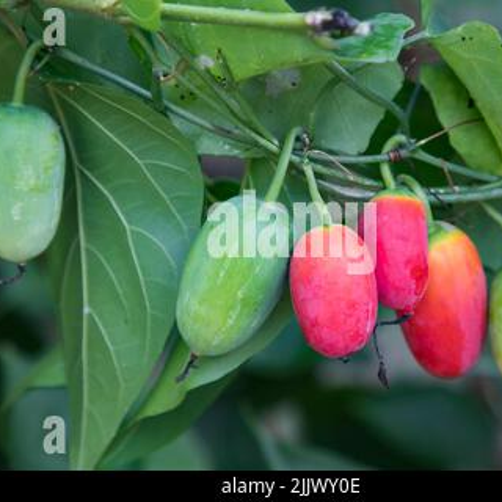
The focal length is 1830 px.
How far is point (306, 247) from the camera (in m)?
0.54
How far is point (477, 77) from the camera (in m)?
0.59
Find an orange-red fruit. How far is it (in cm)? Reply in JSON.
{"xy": [449, 306], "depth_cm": 58.0}
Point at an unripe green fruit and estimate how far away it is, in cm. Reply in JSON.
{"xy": [14, 179], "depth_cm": 54.1}
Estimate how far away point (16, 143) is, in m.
0.54
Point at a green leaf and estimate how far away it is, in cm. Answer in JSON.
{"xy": [120, 251], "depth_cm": 60.0}
